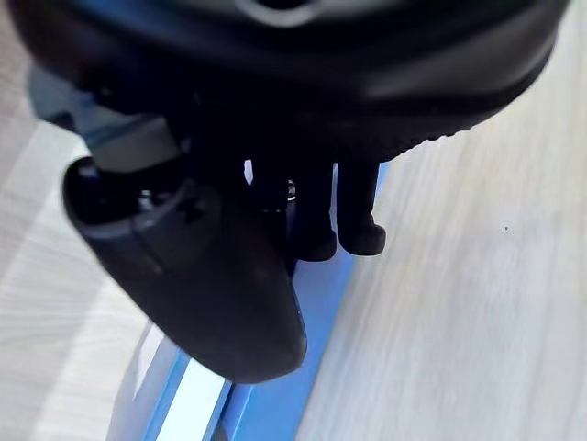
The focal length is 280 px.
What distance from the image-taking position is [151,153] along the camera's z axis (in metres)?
0.052

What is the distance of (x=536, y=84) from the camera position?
0.107 metres

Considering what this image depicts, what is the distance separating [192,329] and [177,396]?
0.085 meters

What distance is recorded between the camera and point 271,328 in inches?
2.99

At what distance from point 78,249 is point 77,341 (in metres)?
0.106

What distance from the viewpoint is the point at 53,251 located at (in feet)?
1.007

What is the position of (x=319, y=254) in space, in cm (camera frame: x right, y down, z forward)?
(0.8, 1.3, 11.2)

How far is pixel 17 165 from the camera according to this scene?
29.2 cm

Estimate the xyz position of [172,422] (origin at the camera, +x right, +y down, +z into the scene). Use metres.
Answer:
(-0.058, 0.090, 0.125)

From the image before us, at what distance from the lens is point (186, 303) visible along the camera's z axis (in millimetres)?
61

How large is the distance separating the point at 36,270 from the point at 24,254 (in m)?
0.021

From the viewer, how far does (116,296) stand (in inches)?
13.12

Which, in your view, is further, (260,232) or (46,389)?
(46,389)

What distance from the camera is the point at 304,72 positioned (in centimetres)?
4.4

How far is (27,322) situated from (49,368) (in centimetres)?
5.8

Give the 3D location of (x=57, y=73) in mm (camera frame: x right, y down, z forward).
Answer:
(-41, -25, 45)

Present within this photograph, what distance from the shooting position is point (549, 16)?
1.65 inches

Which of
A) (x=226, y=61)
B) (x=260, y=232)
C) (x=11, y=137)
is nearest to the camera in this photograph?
(x=226, y=61)

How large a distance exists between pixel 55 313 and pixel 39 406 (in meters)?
0.106

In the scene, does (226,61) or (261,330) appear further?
(261,330)

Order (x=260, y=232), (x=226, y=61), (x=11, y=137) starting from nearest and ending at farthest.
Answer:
(x=226, y=61)
(x=260, y=232)
(x=11, y=137)

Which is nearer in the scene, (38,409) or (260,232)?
(260,232)
